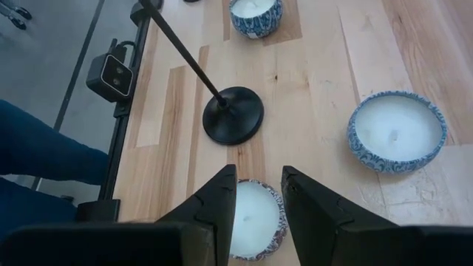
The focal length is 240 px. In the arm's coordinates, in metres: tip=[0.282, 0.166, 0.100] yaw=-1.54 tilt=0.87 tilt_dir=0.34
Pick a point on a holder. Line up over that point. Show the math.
Holder: pixel (233, 114)
Where the gripper would land: (294, 211)
Gap right in the picture ≈ -0.051 m
Gap up in the picture ≈ 0.097 m
Picture right, in the arm's axes = (cos(yaw), sin(yaw)) = (cos(-1.54), sin(-1.54)) = (0.031, -1.000)
Picture up, in the arm's axes = (-sin(yaw), cos(yaw)) = (1.000, 0.031)
Move = gap right × picture right + gap up × picture up = -0.051 × (0.031, -1.000) + 0.097 × (1.000, 0.031) = (0.095, 0.054) m
New position = tip + move = (0.282, 0.166) + (0.095, 0.054) = (0.377, 0.220) m
Distance to move = √(0.095² + 0.054²) = 0.109 m
Lined up already (within 0.02 m)? 0.109 ≥ 0.02, so no
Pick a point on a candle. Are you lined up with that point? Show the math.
Candle: pixel (254, 214)
Where the gripper would land: (294, 211)
Gap right in the picture ≈ -0.027 m
Gap up in the picture ≈ -0.005 m
Picture right, in the arm's axes = (cos(yaw), sin(yaw)) = (cos(-1.54), sin(-1.54)) = (0.031, -1.000)
Picture up, in the arm's axes = (-sin(yaw), cos(yaw)) = (1.000, 0.031)
Move = gap right × picture right + gap up × picture up = -0.027 × (0.031, -1.000) + (-0.005) × (1.000, 0.031) = (-0.006, 0.027) m
New position = tip + move = (0.282, 0.166) + (-0.006, 0.027) = (0.276, 0.193) m
Distance to move = √((-0.006)² + 0.027²) = 0.028 m
Lined up (within 0.02 m)? 0.028 ≥ 0.02, so no
